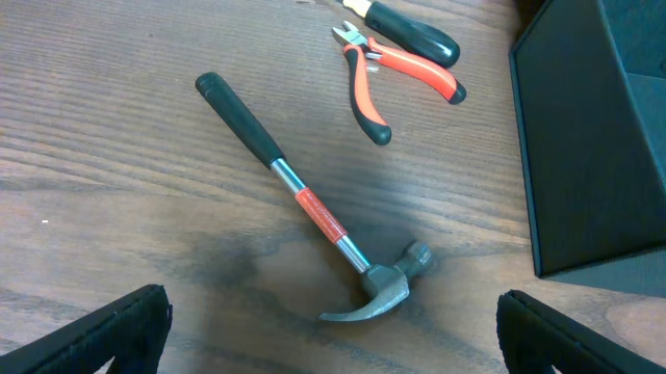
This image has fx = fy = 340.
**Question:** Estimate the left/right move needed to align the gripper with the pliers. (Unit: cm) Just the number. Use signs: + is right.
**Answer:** 1.9

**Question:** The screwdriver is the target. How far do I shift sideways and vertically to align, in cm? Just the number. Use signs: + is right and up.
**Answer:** (6.0, 6.3)

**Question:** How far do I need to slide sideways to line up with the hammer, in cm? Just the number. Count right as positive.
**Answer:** 2.5

